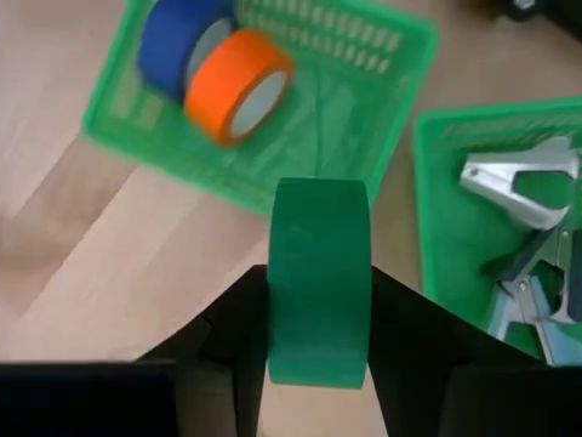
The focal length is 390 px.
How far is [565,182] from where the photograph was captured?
0.216m

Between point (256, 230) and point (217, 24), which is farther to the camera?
point (256, 230)

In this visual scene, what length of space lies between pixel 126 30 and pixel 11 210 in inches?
6.12

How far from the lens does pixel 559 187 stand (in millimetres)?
217

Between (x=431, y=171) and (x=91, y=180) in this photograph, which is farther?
(x=91, y=180)

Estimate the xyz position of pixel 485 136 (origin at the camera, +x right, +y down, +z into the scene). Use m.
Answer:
(0.103, -0.043, 0.211)

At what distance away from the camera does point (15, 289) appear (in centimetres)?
26.4

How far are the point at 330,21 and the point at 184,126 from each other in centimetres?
10.6

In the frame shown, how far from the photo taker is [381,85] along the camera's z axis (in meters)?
0.237

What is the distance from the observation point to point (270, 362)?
9.8 centimetres

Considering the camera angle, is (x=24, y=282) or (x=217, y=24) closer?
(x=217, y=24)

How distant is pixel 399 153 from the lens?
239mm

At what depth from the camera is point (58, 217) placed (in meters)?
0.260

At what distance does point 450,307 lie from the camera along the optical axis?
9.30 inches

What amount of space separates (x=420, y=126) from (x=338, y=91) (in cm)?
7.4

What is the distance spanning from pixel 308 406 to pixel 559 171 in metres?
0.198

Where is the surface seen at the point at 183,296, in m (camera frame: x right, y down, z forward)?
(-0.070, 0.051, 0.253)
